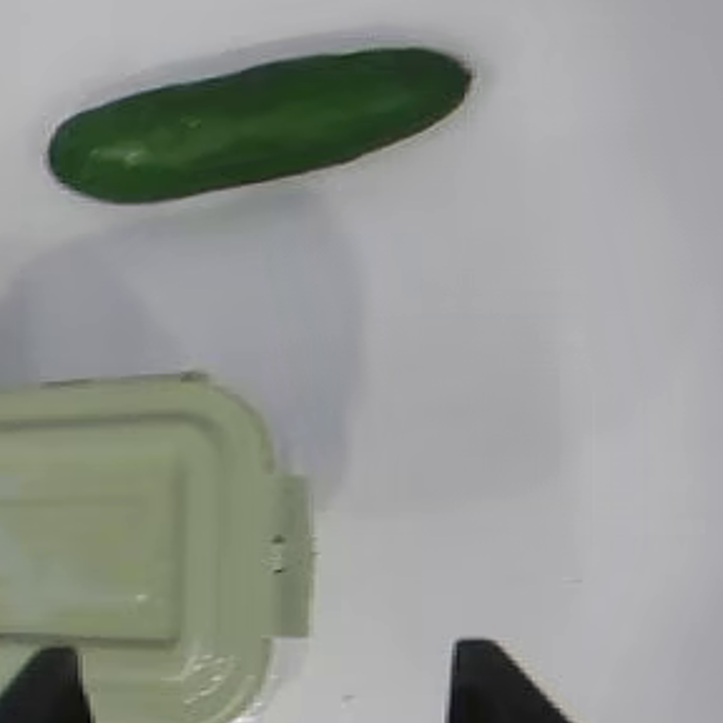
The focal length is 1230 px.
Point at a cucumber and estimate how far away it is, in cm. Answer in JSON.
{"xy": [297, 114], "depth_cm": 48.9}
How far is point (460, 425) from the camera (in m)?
0.484
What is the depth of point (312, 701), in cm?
47.3
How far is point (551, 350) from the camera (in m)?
0.484
